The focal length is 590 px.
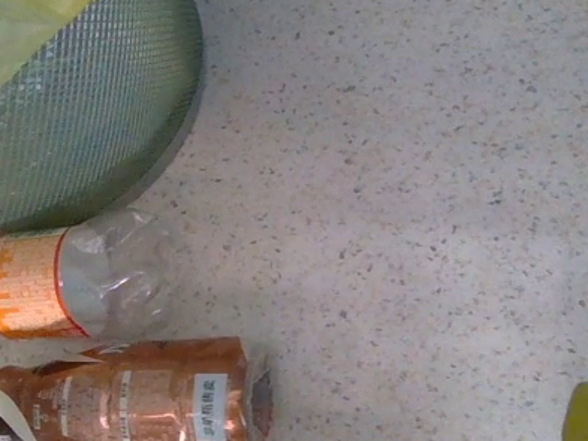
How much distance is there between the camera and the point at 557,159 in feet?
1.05

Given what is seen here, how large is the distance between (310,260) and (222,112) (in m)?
0.10

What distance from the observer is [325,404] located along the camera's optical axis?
300 mm

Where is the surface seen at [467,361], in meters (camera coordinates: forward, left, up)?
(0.301, -0.087, -0.070)

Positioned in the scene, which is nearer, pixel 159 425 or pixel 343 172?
pixel 159 425

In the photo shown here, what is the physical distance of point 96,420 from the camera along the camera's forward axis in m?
0.25

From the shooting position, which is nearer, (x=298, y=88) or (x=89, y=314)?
(x=89, y=314)

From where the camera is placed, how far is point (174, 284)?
0.29 m

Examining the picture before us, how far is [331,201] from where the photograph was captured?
0.32 m

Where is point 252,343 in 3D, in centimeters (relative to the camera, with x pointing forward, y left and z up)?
(30.9, 2.2, -6.4)

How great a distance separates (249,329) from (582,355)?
16.7cm

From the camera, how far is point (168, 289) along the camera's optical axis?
0.28 m

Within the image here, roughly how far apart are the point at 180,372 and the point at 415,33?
0.23 meters

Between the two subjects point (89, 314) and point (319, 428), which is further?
point (319, 428)

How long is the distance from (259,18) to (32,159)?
18.1cm

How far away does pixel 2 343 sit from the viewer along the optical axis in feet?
1.03

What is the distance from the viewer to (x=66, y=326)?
273mm
